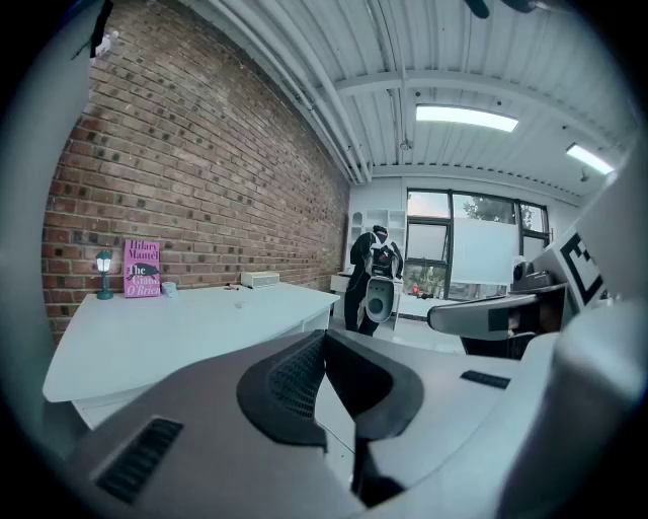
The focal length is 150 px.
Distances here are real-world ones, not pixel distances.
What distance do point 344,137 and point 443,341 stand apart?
10.170 ft

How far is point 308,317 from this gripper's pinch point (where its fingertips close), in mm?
544

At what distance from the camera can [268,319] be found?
0.516 metres

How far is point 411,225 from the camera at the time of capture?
9.216 ft

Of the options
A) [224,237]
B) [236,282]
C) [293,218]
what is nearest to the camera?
[224,237]

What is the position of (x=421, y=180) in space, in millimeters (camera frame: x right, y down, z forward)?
(2027, -1551, 2602)

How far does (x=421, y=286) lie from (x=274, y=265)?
281.0 cm

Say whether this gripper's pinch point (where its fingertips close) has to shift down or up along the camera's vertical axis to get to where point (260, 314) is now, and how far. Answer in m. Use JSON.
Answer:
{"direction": "down", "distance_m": 0.172}

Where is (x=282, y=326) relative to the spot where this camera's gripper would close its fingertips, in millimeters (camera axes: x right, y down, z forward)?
(-140, 183, 372)

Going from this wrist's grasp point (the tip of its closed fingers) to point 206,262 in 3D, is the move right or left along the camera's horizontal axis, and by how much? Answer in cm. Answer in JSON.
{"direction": "left", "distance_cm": 66.9}

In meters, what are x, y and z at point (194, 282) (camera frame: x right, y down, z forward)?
(-0.700, 0.140, 0.694)

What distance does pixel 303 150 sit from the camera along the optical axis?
146.9 cm

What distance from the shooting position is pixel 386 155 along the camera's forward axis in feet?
8.072

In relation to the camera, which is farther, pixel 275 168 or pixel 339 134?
pixel 339 134

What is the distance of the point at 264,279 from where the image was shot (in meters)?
0.994

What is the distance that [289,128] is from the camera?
3.948ft

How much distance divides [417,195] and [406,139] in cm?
146.3

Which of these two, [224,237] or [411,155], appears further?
[411,155]

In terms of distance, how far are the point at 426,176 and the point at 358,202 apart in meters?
1.521

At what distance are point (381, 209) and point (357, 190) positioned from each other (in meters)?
0.739

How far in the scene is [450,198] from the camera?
8.093ft

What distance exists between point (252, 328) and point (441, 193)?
376.5cm

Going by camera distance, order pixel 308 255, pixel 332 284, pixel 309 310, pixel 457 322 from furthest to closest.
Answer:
pixel 332 284, pixel 308 255, pixel 309 310, pixel 457 322

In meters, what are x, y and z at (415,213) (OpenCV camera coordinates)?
(1.903, -0.890, 2.767)

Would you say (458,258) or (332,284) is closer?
(332,284)

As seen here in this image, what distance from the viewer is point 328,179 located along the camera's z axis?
2.106 metres

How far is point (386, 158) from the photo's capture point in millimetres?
2558
